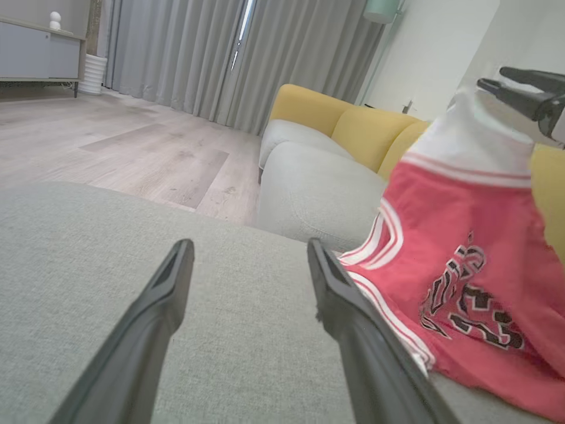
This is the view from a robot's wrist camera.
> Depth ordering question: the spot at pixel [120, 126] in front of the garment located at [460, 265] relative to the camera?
no
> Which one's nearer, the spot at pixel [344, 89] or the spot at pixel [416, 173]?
the spot at pixel [416, 173]
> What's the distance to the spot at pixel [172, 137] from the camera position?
2.21 meters
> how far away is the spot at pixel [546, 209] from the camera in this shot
0.75 meters
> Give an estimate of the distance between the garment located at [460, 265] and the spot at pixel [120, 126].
2.27 meters
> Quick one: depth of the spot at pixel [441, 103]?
1.86 meters
